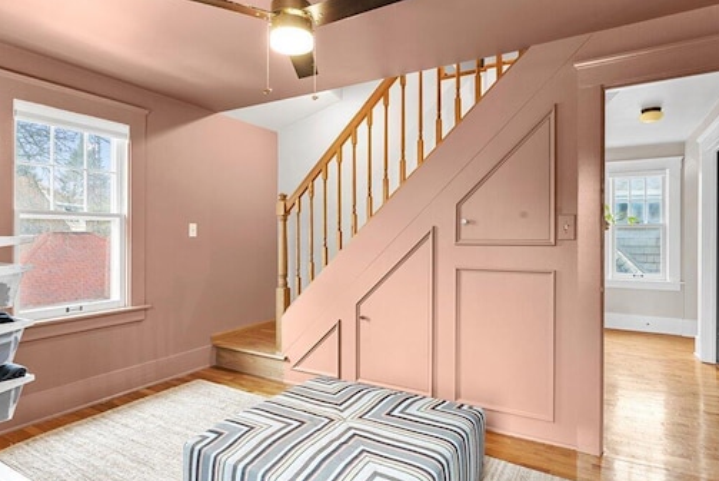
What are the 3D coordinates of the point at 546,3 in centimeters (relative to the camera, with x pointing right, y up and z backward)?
(92, 116, -208)

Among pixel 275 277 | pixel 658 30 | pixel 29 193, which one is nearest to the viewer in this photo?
pixel 658 30

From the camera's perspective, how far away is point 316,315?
343cm

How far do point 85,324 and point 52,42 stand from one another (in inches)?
73.2

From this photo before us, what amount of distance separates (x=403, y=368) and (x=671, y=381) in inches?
94.2

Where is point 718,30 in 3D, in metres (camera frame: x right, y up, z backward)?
(1.78, 1.04, -2.10)

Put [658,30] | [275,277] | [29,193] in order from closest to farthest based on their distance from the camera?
[658,30]
[29,193]
[275,277]

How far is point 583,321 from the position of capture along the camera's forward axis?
244cm

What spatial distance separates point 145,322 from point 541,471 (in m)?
3.01

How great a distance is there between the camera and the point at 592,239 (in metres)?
2.41

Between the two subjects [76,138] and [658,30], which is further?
[76,138]

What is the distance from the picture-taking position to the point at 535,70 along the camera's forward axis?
255 centimetres

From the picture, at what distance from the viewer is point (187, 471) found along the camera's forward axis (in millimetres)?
1777

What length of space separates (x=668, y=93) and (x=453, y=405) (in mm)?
3256

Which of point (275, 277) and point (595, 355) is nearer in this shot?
point (595, 355)

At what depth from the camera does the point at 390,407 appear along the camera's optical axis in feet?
6.88

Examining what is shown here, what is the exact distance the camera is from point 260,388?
3.45 metres

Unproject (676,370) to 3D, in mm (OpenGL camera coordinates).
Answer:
(2893, -1177, -3894)

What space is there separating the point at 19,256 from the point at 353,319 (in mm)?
2239

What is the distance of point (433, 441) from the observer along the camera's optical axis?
70.2 inches

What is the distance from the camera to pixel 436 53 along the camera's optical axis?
265 centimetres

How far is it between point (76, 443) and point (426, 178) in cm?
270

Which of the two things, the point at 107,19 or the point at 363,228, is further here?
the point at 363,228
